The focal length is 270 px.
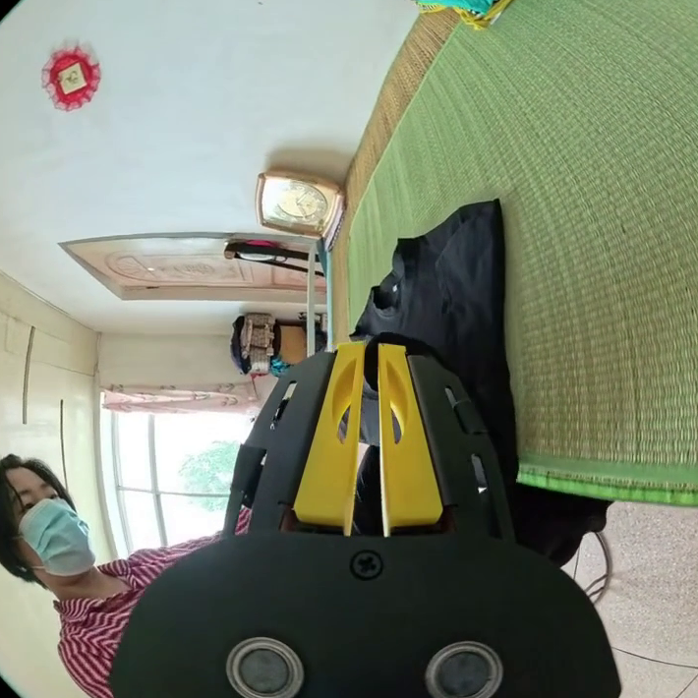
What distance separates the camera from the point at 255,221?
1.38 metres

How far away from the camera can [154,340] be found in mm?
3067

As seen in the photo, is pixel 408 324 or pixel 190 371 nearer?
pixel 408 324

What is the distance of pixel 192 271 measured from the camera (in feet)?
6.40

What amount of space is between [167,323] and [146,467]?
6.731 ft

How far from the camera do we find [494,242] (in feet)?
0.94

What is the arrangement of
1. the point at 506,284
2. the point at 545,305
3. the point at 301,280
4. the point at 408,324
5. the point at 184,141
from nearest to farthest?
the point at 545,305, the point at 506,284, the point at 408,324, the point at 184,141, the point at 301,280

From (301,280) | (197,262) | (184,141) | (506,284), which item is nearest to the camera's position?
(506,284)

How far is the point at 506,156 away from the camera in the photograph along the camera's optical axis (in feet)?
0.89

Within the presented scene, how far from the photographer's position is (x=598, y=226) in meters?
0.17

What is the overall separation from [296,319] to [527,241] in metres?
2.84

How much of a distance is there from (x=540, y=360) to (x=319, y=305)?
2.51 m

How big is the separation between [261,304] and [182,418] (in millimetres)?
2067

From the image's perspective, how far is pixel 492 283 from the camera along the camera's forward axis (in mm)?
296

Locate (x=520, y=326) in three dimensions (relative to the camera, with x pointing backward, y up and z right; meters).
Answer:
(-0.270, 0.026, 0.192)

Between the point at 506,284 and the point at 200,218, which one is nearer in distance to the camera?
the point at 506,284

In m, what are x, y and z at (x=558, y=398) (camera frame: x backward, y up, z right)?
(-0.215, -0.048, 0.203)

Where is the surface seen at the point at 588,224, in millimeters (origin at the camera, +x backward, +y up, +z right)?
(-180, 119, 223)

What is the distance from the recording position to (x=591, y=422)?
177 mm

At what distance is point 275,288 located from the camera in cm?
246.3

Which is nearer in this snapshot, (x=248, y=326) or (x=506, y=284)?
(x=506, y=284)

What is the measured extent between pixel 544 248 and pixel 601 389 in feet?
0.52

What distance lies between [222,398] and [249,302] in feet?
4.52
